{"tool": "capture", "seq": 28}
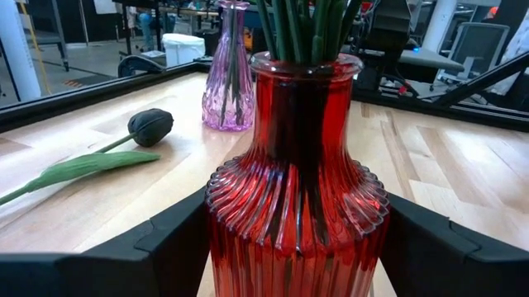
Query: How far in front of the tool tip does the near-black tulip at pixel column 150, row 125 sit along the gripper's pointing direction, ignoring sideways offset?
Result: 16.0 cm in the pointing direction.
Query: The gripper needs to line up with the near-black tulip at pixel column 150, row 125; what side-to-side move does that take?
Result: Estimate: 12.6 cm left.
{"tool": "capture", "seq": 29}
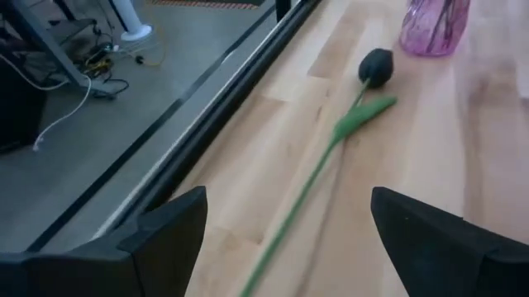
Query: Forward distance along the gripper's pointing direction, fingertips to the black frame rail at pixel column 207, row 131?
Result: 17.1 cm along the approach axis.
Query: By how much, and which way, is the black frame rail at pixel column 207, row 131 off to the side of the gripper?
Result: 7.3 cm left, roughly.
